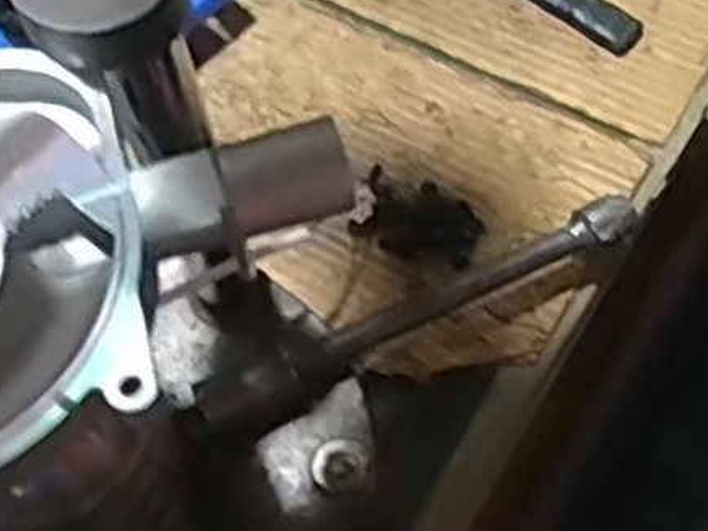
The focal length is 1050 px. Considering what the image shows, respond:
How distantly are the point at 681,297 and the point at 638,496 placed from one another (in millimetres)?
222

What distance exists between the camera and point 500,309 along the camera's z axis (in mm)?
418

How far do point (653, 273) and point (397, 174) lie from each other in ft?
2.454

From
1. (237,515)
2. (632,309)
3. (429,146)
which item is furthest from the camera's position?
(632,309)

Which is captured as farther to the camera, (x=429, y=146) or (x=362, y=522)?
(x=429, y=146)

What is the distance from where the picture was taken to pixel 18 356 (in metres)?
0.238

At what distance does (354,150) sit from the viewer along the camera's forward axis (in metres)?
0.465

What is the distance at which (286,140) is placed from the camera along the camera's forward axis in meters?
0.250

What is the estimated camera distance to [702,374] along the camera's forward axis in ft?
3.692

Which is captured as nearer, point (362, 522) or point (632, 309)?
point (362, 522)

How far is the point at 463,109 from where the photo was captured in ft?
1.548

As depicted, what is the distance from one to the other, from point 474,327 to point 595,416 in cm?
75.9

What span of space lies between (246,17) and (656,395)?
77.5 centimetres

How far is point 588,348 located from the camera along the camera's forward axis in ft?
3.724

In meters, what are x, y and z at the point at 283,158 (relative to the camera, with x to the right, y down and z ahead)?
(-0.015, -0.024, 0.249)

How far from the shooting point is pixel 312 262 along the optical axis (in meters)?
0.432

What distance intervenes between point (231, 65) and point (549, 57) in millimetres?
144

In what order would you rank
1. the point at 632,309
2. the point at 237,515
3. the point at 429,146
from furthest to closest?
the point at 632,309, the point at 429,146, the point at 237,515

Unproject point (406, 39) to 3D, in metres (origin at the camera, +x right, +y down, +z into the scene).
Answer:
(0.026, -0.102, 0.496)

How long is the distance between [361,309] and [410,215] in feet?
0.160

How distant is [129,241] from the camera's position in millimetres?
244

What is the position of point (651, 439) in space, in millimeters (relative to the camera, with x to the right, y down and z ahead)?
(330, 192, 1122)
